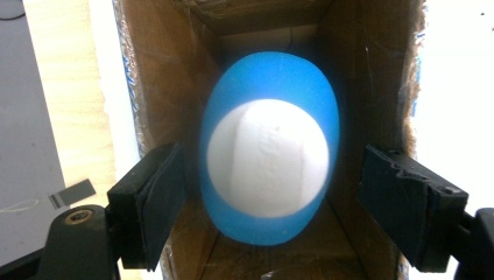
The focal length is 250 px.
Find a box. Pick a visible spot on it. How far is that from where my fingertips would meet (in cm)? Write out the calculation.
Where the fingertips would meet: pixel (268, 157), depth ≈ 11.4 cm
Box: pixel (185, 37), depth ≈ 14.4 cm
Ahead = object depth - fingertip depth = 14.4 - 11.4 = 3.0 cm
Right of the fingertips ≈ -4.5 cm
Down from the fingertips ≈ -6.6 cm
Distance = sqrt(ahead^2 + right^2 + down^2) = sqrt(3.0^2 + (-4.5)^2 + (-6.6)^2) = 8.5 cm
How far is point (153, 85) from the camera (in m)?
0.105
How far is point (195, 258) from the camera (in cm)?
13.3
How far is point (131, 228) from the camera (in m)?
0.064
